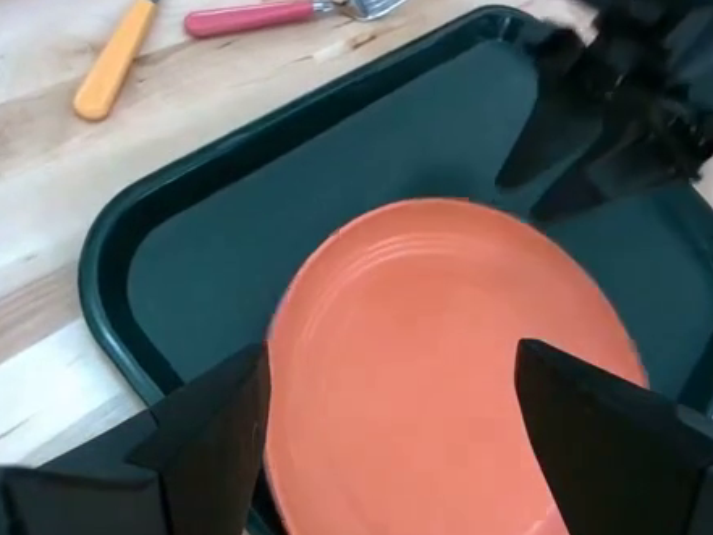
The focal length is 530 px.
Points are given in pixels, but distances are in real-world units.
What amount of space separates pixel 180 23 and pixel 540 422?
36.5 cm

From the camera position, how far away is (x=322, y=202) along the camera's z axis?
34.9 centimetres

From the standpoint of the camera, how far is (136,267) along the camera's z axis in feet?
0.94

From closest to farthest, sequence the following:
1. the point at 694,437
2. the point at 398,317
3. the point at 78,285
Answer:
the point at 694,437 < the point at 78,285 < the point at 398,317

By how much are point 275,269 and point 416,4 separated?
29.3 cm

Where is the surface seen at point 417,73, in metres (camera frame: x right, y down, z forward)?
(0.049, -0.156, 0.425)

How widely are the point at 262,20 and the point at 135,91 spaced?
11.1 centimetres

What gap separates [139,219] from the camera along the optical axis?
0.29 meters

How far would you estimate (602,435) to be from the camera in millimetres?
76

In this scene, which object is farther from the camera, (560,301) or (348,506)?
(560,301)

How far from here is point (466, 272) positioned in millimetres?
350

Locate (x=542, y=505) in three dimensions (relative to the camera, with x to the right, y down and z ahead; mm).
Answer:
(114, 146, 320)

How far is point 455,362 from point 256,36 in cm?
27.0

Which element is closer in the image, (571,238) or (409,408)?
(409,408)

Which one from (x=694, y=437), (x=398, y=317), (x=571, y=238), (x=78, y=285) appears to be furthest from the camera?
(x=571, y=238)

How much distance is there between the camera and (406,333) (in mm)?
328

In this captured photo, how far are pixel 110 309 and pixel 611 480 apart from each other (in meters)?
0.25

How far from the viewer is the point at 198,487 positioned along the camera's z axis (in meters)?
0.07

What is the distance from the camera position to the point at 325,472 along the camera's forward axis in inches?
10.87

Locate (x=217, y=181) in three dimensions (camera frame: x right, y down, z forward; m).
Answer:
(-0.086, -0.053, 0.322)

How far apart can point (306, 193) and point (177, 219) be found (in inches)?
3.37

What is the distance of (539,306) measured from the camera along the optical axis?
35.8 centimetres

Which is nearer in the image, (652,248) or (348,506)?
(348,506)
